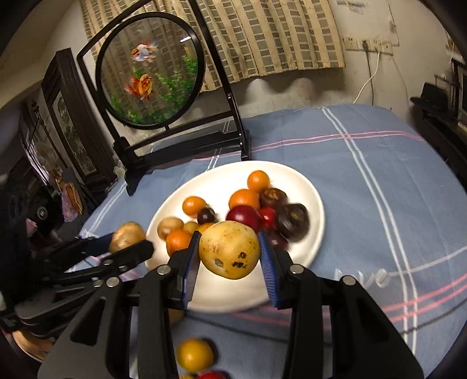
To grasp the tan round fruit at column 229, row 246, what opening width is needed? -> 3.7 cm
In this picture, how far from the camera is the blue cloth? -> 28.1 cm
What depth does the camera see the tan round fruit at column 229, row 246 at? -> 9.7 cm
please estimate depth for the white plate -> 18.3 cm
